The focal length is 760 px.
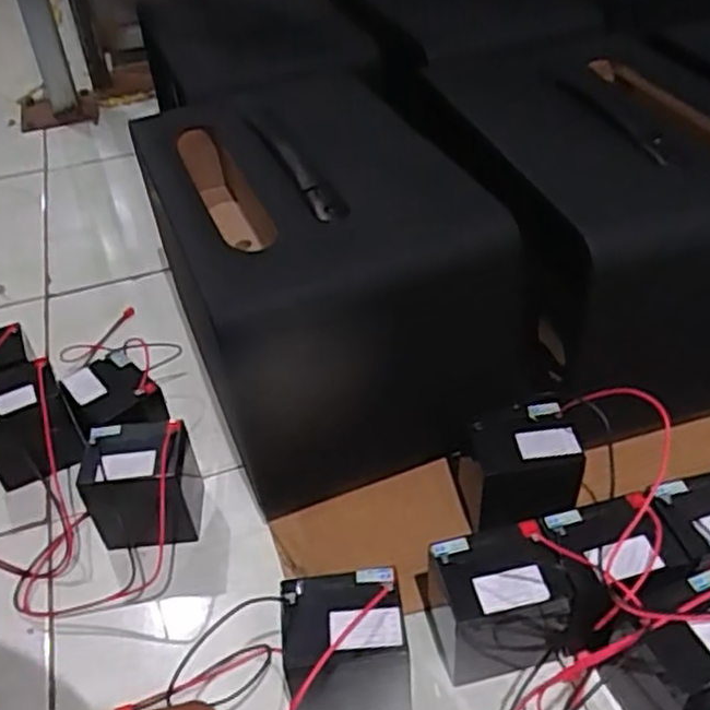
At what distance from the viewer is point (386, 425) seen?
31.76 inches

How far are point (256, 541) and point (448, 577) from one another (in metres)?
0.226

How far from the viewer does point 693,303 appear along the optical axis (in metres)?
0.704

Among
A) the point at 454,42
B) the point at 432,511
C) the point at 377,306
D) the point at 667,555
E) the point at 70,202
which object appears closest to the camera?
the point at 667,555

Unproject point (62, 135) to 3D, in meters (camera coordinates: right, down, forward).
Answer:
(-0.548, -0.411, 1.403)

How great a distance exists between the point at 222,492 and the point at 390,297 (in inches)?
10.86

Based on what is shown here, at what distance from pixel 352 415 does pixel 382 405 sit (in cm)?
3.6

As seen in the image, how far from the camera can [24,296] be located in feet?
3.407

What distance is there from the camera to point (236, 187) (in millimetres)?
800

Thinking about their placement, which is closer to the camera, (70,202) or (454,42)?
(454,42)

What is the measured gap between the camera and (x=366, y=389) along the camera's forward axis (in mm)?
755

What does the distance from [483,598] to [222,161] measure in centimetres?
51.4

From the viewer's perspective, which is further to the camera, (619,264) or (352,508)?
(352,508)

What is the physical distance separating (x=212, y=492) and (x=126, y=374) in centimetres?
14.8

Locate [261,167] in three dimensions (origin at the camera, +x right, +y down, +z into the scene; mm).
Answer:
(-92, -184, 741)

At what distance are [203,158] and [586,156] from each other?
24.25 inches

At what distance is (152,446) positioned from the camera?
68.5 centimetres

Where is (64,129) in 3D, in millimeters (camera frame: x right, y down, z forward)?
(-544, -423, 1402)

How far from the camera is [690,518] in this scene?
59.8cm

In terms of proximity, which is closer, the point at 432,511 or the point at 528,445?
the point at 528,445

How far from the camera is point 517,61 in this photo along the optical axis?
3.203 feet

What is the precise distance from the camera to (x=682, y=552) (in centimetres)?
58.2

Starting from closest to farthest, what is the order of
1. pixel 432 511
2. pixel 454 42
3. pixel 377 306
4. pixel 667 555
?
pixel 667 555 < pixel 377 306 < pixel 432 511 < pixel 454 42
